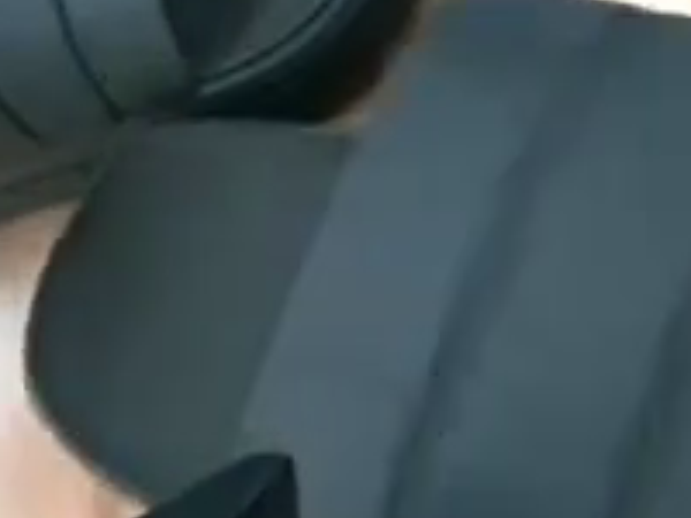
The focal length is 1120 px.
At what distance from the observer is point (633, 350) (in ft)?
0.458

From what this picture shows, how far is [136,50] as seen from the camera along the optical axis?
0.862 ft

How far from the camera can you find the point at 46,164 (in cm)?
29.7

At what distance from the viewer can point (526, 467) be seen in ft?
0.467

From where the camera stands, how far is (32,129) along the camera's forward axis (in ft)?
0.936

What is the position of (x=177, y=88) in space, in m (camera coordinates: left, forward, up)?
(0.037, 0.263, 0.039)

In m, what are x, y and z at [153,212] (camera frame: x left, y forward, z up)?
(0.039, 0.245, 0.010)

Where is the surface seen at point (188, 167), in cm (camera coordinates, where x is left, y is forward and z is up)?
(3.2, 24.4, 1.9)

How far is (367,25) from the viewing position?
255 mm

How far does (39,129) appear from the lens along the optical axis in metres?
0.284

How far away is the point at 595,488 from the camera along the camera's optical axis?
136mm

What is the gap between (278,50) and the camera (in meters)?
0.256
